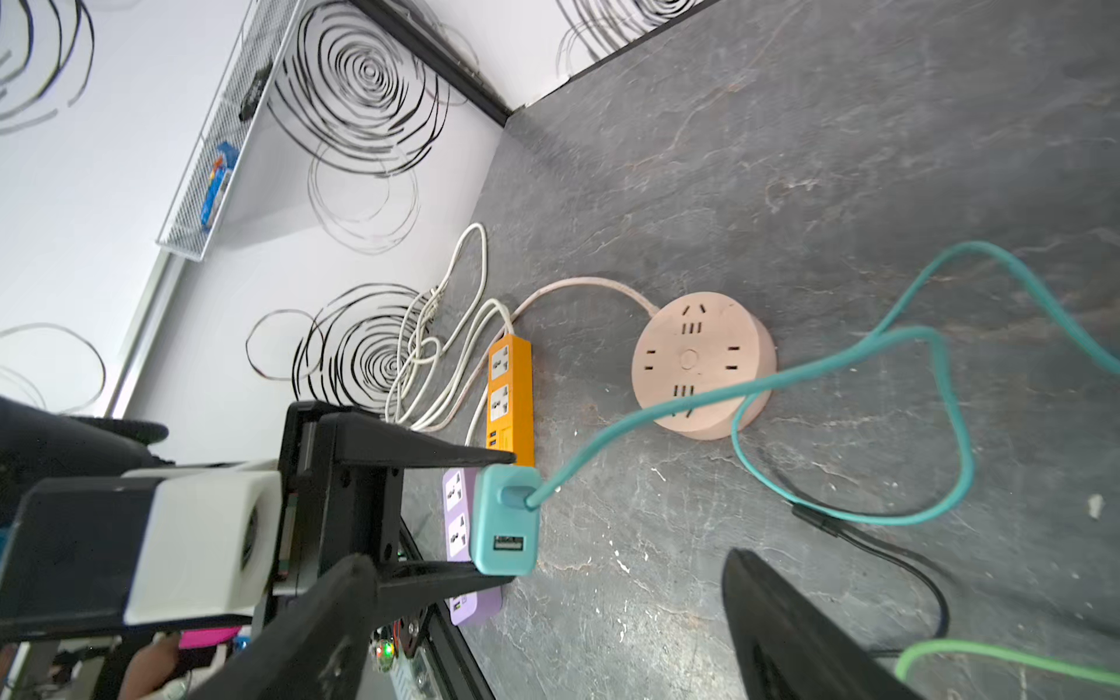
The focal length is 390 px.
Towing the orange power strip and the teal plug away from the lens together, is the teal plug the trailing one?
Yes.

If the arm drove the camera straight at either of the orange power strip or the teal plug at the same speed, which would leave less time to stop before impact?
The teal plug.

